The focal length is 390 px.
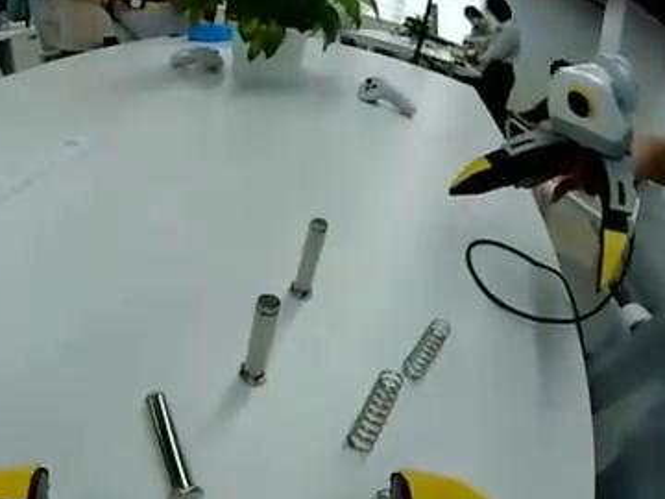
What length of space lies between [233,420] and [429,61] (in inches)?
123.93

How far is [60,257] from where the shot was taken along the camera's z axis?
0.235 m

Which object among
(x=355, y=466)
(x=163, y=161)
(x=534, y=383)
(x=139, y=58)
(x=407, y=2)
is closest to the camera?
(x=355, y=466)

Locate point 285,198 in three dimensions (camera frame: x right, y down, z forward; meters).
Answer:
(-0.044, -0.048, 0.368)

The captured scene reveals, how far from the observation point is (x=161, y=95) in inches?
22.94

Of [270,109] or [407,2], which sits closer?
[270,109]

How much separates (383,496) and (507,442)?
99mm

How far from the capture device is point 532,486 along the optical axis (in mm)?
190

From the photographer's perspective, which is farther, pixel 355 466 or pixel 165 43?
pixel 165 43

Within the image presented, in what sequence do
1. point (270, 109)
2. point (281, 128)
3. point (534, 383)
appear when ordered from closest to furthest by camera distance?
point (534, 383) → point (281, 128) → point (270, 109)

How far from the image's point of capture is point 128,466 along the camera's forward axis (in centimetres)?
14.2

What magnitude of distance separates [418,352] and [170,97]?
0.563 meters

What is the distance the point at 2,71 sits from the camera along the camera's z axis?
6.254 feet

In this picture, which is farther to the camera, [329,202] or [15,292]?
[329,202]

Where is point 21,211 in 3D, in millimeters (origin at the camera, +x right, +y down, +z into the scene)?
(-271, -43, 265)

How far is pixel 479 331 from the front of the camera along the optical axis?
0.287 m

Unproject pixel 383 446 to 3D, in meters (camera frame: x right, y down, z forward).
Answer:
(0.032, 0.103, 0.191)

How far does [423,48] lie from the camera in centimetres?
282.4

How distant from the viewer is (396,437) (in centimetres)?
19.8

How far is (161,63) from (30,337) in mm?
833

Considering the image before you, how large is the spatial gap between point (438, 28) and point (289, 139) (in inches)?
109.30

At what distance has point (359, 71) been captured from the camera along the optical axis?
110.8 cm

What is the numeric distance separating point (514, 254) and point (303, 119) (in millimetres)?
360
